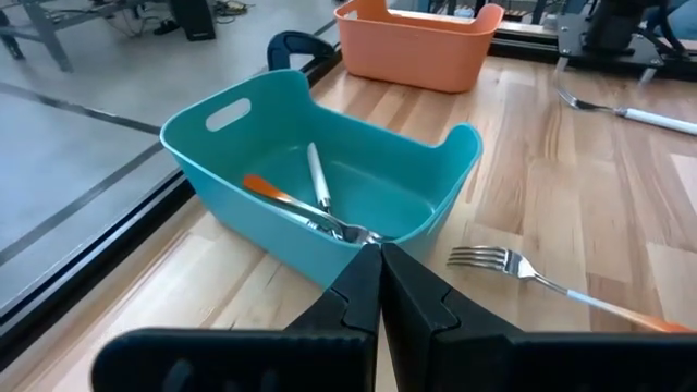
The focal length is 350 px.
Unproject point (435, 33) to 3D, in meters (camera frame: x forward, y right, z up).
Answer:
(0.408, 0.098, 0.193)

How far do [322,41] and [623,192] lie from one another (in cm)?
40.3

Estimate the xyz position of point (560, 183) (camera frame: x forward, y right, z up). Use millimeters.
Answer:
(324, 193, 15)

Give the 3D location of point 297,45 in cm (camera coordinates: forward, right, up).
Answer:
(50.3, -7.6, 22.0)

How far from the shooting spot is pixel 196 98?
231.3 centimetres

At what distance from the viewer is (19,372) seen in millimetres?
201

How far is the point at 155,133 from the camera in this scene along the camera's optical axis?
6.584 feet

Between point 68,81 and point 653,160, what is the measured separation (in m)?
3.31

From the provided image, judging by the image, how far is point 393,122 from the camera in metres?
0.41

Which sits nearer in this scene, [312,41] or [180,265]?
[180,265]

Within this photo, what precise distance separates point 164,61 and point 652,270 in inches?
127.65

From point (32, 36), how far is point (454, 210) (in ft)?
12.61

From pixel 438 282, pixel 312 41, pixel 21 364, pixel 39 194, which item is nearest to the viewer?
pixel 438 282

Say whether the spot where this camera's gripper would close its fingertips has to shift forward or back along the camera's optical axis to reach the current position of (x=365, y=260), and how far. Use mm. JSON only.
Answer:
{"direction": "back", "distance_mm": 20}

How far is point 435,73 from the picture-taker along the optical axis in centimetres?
44.3

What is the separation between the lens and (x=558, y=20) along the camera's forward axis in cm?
59.3

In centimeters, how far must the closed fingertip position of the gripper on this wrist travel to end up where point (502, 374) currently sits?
7.0

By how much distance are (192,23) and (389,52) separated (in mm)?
3302

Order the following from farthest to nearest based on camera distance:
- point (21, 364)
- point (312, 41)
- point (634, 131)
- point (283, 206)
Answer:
point (312, 41) → point (634, 131) → point (283, 206) → point (21, 364)

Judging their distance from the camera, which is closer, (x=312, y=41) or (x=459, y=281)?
(x=459, y=281)

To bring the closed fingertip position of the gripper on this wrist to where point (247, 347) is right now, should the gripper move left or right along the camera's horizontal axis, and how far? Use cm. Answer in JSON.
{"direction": "left", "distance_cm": 2.0}

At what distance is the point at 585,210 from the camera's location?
0.30 metres

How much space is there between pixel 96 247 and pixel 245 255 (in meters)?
0.11

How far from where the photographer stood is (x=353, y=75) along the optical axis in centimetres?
49.7

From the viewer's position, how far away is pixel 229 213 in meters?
0.25

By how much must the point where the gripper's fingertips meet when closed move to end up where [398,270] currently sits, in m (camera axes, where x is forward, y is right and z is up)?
(-0.025, 0.001, 0.002)

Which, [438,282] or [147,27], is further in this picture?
[147,27]
